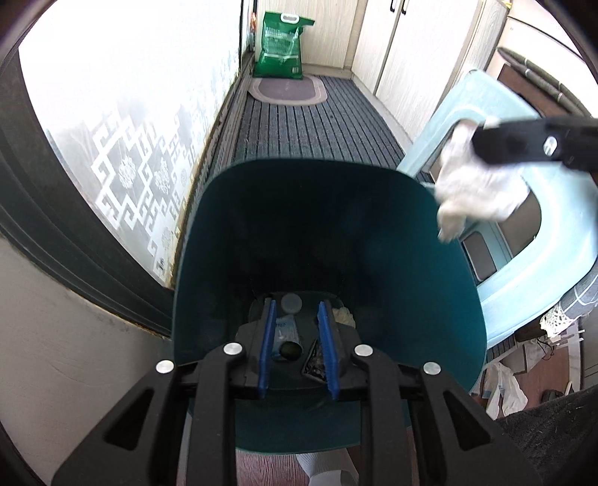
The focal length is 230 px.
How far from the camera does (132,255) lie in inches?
6.84

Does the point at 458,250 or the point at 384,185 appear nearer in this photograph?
the point at 458,250

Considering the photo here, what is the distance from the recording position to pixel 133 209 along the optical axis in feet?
0.566

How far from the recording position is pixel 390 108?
0.762 meters

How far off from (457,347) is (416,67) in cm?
82.6

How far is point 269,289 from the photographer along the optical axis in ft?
1.219

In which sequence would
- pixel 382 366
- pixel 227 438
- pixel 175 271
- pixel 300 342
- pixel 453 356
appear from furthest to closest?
pixel 300 342 > pixel 175 271 > pixel 453 356 > pixel 382 366 > pixel 227 438

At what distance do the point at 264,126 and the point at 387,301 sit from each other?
66.8cm

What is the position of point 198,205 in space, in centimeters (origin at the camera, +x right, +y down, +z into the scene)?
(-7.1, -3.1, 15.3)

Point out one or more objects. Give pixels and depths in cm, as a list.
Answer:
- bin [429,269]: 20.4 cm
- wrapper [316,360]: 34.5 cm
- tube [286,331]: 36.1 cm

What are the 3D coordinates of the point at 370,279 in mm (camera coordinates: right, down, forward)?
(104, 45, 314)

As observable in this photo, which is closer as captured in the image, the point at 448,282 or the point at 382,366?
the point at 382,366

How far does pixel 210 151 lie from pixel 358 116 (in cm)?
67.5

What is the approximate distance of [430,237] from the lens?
201 mm

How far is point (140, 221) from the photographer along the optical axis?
0.186m

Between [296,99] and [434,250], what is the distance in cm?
90.7

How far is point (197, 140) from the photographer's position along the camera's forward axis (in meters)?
0.349

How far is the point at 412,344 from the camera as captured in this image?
0.225 m
